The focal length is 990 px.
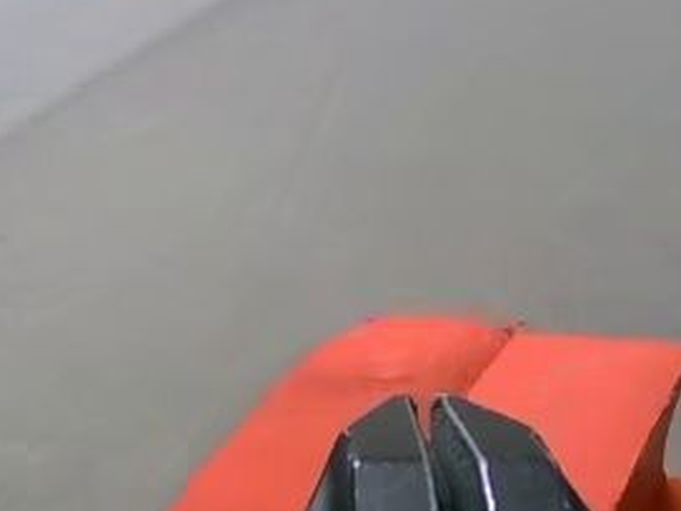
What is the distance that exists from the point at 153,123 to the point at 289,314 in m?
0.08

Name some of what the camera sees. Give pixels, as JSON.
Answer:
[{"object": "paper", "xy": [572, 407]}]

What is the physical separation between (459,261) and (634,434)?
0.09 m

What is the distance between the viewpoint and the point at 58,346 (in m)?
0.21

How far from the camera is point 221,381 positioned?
0.21 meters

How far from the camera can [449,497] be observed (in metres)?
0.07

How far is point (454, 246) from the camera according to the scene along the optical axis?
25.0cm

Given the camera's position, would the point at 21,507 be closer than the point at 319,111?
Yes

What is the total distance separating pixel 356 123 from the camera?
0.28 m

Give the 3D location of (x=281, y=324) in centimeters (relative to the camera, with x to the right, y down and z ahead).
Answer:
(-1.3, 1.6, 22.5)

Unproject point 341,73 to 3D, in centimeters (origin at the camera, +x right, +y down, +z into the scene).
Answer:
(0.0, -5.2, 29.7)

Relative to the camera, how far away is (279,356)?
21.8 cm

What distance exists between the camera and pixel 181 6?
0.31 meters

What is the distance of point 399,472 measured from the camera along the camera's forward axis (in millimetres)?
74

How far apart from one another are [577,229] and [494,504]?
197mm

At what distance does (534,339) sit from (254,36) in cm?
14.9

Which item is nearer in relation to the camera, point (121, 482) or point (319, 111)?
point (121, 482)
